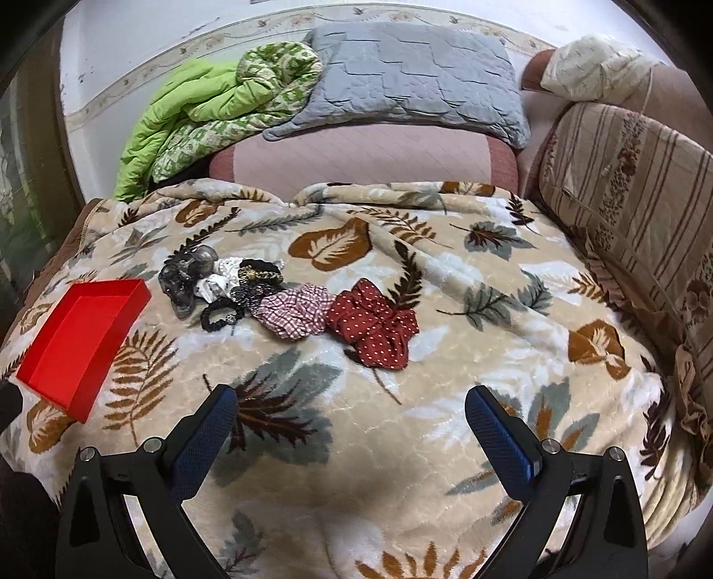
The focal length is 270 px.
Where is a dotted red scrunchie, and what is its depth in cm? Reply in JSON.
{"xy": [372, 327], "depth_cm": 25.3}
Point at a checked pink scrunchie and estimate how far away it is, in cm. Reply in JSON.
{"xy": [297, 316], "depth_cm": 26.1}
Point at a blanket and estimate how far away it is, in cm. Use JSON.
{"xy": [356, 466], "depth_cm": 18.6}
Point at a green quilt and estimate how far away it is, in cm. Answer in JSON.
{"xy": [200, 106], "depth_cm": 48.8}
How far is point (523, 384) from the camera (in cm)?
22.5
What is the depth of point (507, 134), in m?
0.517
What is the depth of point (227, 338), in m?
0.291
